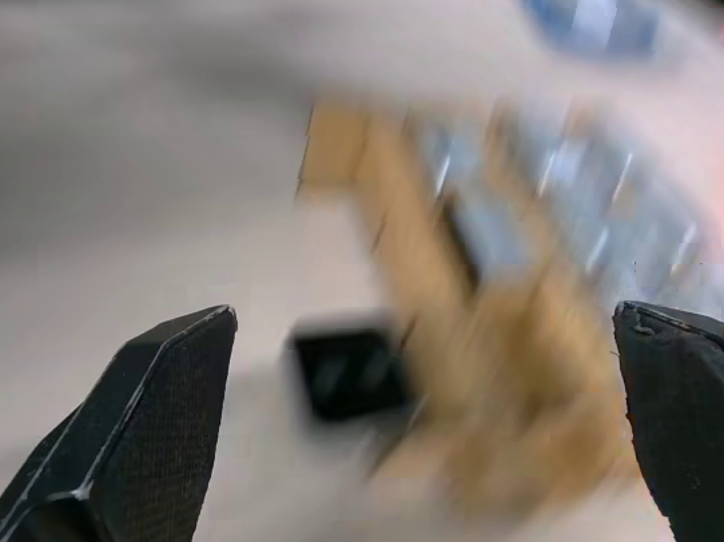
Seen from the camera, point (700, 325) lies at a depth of 7.9 centimeters.
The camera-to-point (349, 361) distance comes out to 18.6 centimeters.
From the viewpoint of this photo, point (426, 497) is 17.8 centimeters away.
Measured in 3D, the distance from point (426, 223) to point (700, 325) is 14.3 centimeters.
